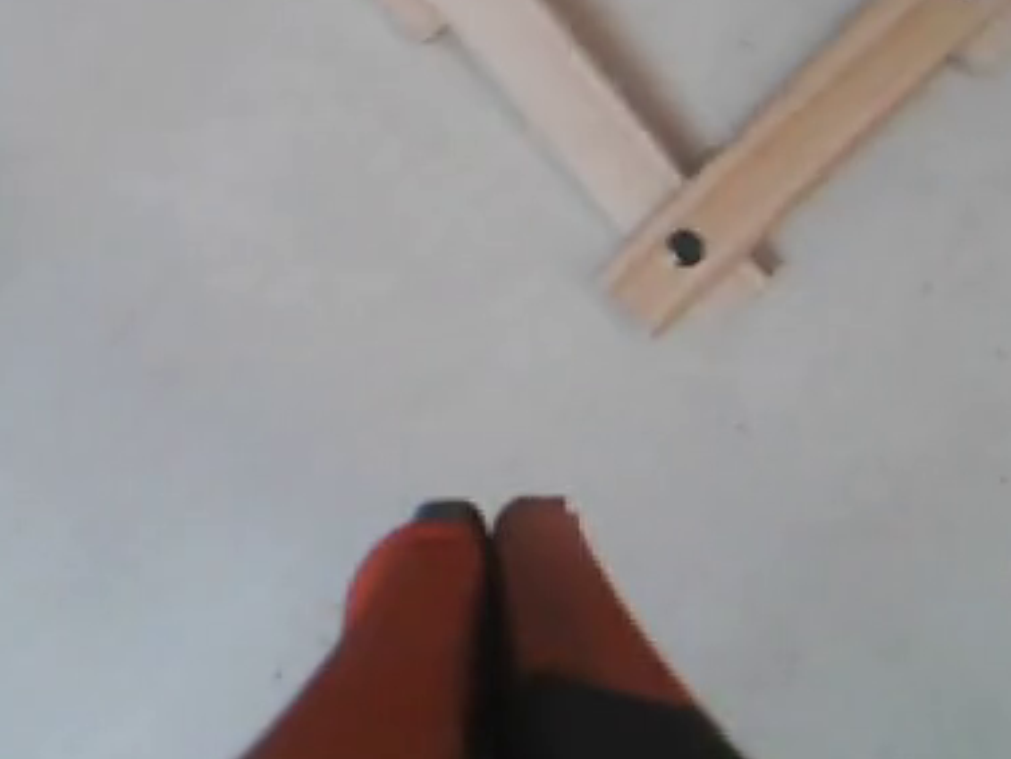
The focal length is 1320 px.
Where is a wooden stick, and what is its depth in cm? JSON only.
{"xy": [899, 41], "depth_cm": 24.8}
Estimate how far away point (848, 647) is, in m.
0.269
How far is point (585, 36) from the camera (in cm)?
26.7
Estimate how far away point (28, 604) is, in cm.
29.2
